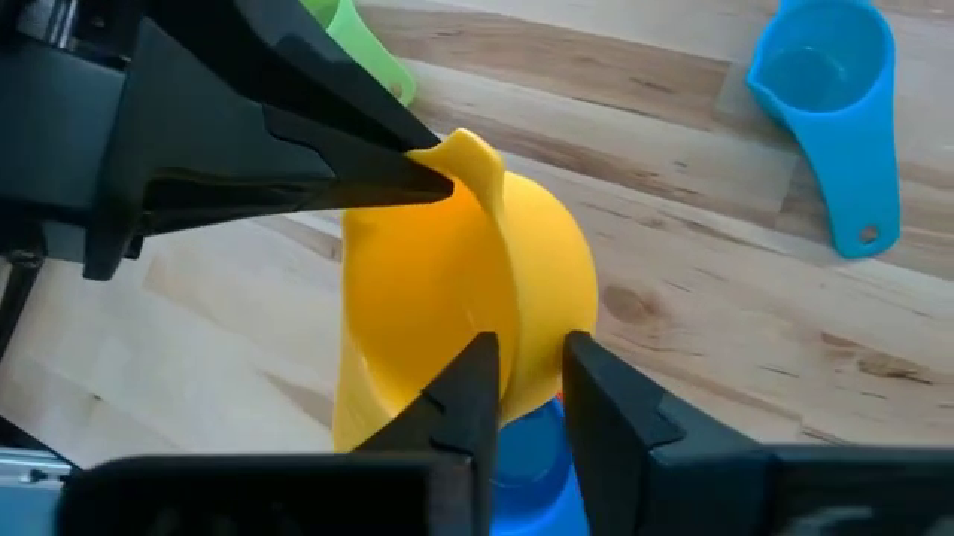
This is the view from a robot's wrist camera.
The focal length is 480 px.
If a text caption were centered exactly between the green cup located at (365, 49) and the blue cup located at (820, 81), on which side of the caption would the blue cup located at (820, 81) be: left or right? Right.
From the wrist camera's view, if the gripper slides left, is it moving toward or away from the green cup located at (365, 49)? Toward.
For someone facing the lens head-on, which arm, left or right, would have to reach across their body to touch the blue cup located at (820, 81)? Right.
